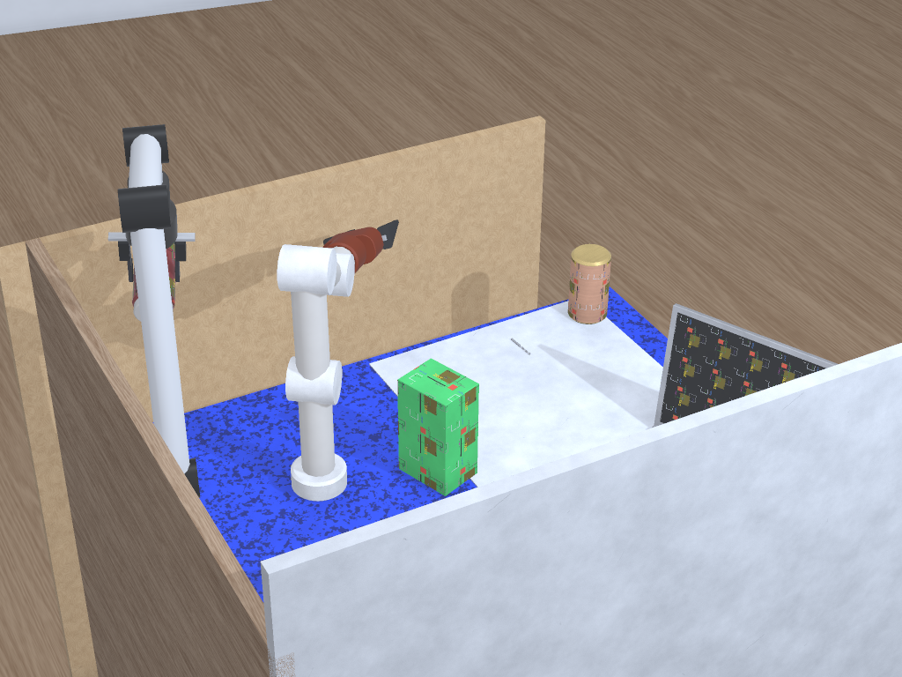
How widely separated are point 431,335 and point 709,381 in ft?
2.51

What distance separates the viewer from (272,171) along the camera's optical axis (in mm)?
4675

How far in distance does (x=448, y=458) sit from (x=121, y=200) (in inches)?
24.63

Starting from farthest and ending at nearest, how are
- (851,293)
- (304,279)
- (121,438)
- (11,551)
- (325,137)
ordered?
(325,137) → (851,293) → (11,551) → (304,279) → (121,438)

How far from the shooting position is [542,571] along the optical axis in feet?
5.64

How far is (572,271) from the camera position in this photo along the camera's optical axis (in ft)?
8.74

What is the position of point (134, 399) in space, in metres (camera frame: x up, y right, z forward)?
(-0.073, -0.379, 1.938)

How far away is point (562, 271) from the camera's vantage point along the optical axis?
424.6cm

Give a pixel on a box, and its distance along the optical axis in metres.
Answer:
[438, 426], 2.281 metres

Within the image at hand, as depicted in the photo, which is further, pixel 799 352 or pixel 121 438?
pixel 799 352

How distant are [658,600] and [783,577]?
190 millimetres

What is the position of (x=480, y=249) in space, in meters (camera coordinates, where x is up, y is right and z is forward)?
(0.164, 0.054, 2.963)

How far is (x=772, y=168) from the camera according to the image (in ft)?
15.44

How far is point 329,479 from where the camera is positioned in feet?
7.61

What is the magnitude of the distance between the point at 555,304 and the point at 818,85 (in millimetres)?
2699

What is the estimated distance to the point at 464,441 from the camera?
7.622 ft

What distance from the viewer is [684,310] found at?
92.80 inches

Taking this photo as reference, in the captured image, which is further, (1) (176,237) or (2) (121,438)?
(1) (176,237)
